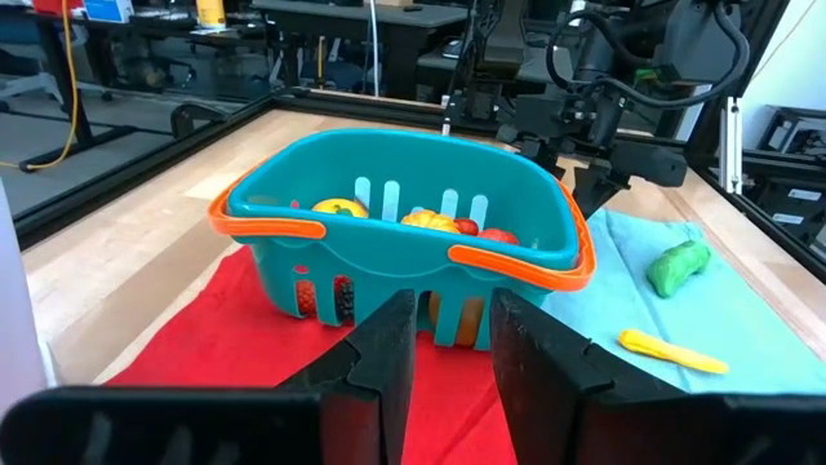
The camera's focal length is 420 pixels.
Does the red cloth @ <230, 342> lie to the right of the claw here?
No

Direction check: does moving the red cloth @ <230, 342> to the teal cloth @ <715, 318> mean going left or right in the image?
Right

Is 110 mm of forward travel too little to carry the fingertips to the point where they line up with the red cloth @ <230, 342>?
Yes

